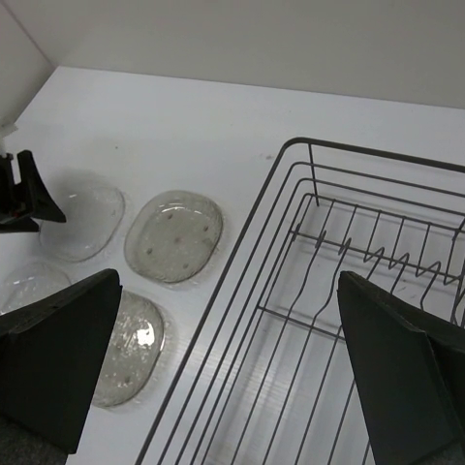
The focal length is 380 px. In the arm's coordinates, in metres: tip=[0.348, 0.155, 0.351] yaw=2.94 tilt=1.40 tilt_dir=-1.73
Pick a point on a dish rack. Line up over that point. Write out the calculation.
Dish rack: pixel (263, 392)
Spot straight below the gripper: (309, 390)
Error right in the picture ≈ -0.054 m
Error up in the picture ≈ -0.002 m
Picture right, in the arm's axes = (cos(yaw), sin(yaw)) = (cos(2.94), sin(2.94)) = (-0.980, 0.200)
Picture up, in the arm's axes = (-sin(yaw), cos(yaw)) = (-0.200, -0.980)
Move = error right × picture right + error up × picture up = -0.054 × (-0.980, 0.200) + (-0.002) × (-0.200, -0.980) = (0.053, -0.009) m
New position = tip + move = (0.348, 0.155) + (0.053, -0.009) = (0.401, 0.146) m
Length of the move = √(0.053² + (-0.009)²) = 0.054 m
Already lined up (within 0.02 m)? 0.054 ≥ 0.02, so no
